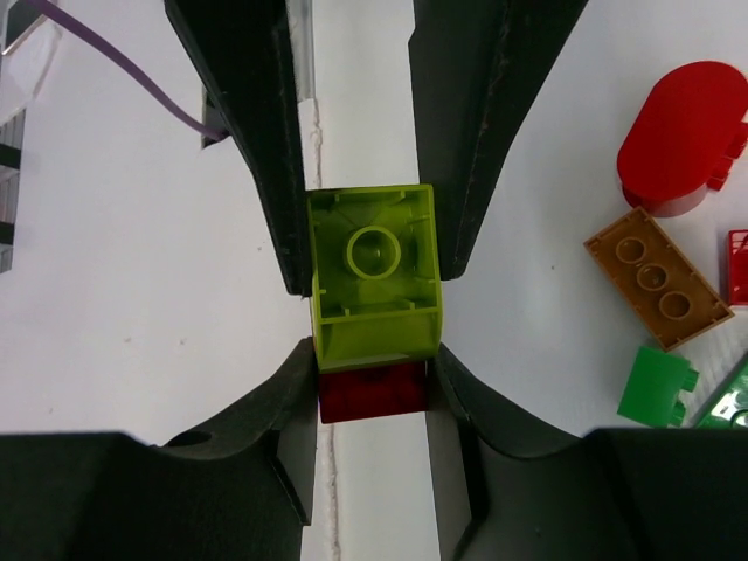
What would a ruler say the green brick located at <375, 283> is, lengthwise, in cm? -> 4.5
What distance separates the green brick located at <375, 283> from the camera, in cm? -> 11.7
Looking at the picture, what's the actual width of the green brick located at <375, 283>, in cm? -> 3.1
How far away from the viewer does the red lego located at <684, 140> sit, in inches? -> 7.7
